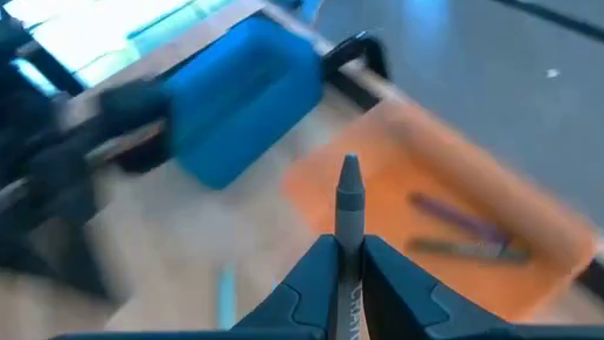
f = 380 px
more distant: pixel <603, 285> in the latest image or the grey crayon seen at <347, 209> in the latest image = pixel <603, 285> in the latest image
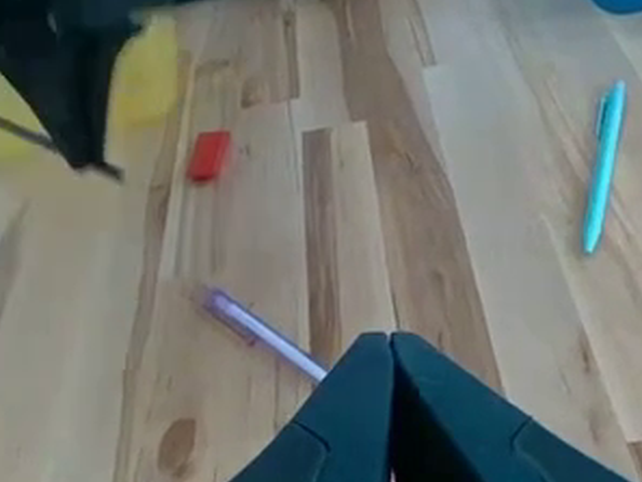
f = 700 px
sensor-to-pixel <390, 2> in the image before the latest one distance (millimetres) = 2047
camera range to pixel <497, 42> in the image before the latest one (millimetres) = 1647
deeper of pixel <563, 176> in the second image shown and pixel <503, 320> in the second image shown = pixel <563, 176> in the second image shown
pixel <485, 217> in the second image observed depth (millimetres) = 391
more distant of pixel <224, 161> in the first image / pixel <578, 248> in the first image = pixel <224, 161> in the first image
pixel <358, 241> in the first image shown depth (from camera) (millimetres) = 100
